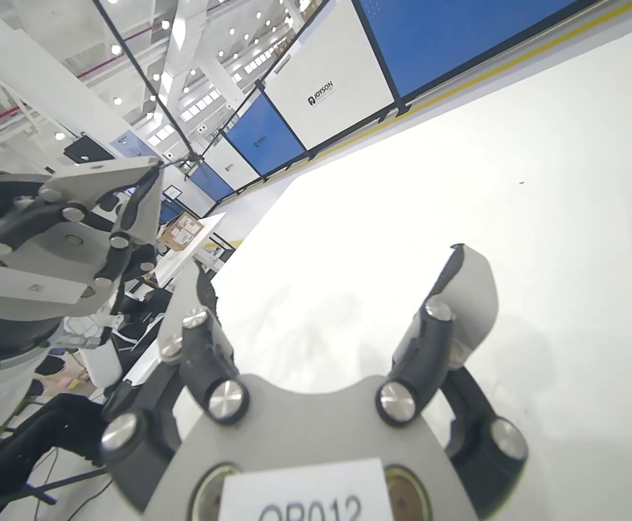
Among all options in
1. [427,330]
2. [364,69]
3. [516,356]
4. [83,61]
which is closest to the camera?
[427,330]

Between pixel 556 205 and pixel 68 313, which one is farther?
pixel 556 205

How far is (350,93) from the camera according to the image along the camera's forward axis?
2209 millimetres

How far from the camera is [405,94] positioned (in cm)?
200.0

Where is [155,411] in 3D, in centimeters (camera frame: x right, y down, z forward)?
(-4.8, 4.8, 6.3)

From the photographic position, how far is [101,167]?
11.9 centimetres

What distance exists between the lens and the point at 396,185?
13.02 inches

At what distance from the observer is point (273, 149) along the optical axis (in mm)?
3253

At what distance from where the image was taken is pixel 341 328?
0.733 feet

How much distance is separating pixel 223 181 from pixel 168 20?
341.7 cm

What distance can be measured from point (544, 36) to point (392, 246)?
218.3 centimetres

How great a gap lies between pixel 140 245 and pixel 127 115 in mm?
6688

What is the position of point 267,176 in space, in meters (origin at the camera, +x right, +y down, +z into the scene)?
(-0.876, -1.213, 3.766)

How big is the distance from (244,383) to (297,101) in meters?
3.02

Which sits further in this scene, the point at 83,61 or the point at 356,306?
the point at 83,61

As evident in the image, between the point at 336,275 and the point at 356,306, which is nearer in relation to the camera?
the point at 356,306

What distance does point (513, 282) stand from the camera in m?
0.16

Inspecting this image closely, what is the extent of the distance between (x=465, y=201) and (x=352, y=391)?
243mm

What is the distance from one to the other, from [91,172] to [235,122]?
376.5cm

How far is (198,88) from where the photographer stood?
497.6 cm

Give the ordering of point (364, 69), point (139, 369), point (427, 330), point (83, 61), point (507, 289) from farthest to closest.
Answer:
1. point (83, 61)
2. point (364, 69)
3. point (139, 369)
4. point (507, 289)
5. point (427, 330)

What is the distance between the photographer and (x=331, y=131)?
2.64 m

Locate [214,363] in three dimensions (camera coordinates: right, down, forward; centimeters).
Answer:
(-3.2, 3.5, 6.6)
